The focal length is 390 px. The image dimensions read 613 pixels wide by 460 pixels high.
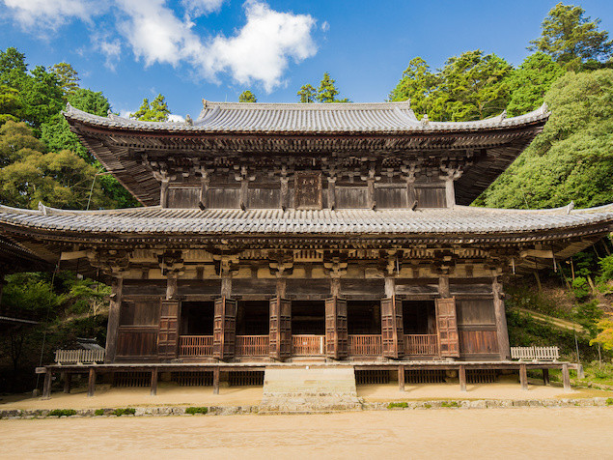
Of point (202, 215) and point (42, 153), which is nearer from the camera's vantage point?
point (202, 215)

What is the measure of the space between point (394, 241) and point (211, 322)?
1134 centimetres

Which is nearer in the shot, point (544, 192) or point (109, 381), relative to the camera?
point (109, 381)

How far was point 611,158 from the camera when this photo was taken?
24.0 m

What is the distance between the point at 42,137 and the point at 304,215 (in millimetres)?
33308

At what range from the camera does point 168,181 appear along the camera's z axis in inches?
677

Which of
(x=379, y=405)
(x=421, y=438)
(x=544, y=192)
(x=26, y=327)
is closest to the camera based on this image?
(x=421, y=438)

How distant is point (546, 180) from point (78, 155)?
128 ft

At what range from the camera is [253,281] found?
587 inches

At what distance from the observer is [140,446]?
25.3 feet

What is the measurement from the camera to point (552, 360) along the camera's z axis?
44.7ft

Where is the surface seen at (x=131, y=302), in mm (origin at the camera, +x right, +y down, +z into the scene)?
(-6523, 2718, 14680)

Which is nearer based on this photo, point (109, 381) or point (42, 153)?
point (109, 381)

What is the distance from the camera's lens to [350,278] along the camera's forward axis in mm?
14934

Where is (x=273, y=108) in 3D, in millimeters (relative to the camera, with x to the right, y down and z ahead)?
(-1958, -7233, 23478)

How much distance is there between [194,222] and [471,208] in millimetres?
11527

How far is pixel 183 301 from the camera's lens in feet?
51.3

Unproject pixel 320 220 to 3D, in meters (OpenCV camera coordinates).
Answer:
(0.55, -0.35, 15.00)

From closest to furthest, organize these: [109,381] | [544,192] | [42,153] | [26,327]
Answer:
[109,381]
[26,327]
[544,192]
[42,153]

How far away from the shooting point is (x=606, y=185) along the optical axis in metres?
24.2

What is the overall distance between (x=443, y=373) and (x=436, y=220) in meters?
5.74

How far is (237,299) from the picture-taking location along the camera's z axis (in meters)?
14.8

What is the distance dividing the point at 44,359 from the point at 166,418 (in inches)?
641
